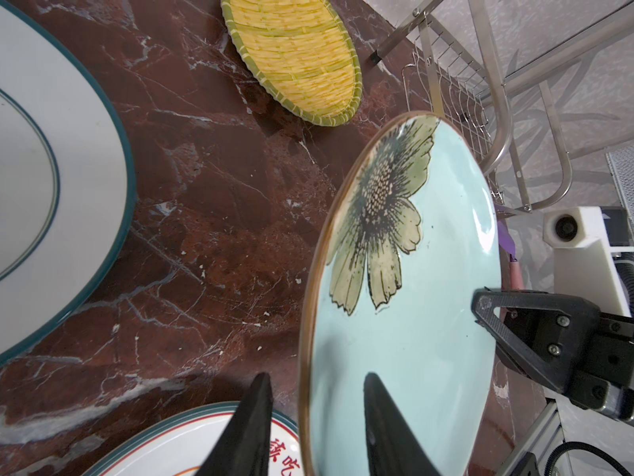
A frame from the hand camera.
Is the ringed white plate near (39, 182) to the right of the teal-rimmed white plate near (169, 450) or to the left of it, in the image?
=> left
To drag the teal-rimmed white plate near (169, 450) across to the ringed white plate near (39, 182), does it go up or down in the image?
=> up
do the fingertips undershoot the ringed white plate near (39, 182) when the gripper goes 20 centimetres forward?
=> no
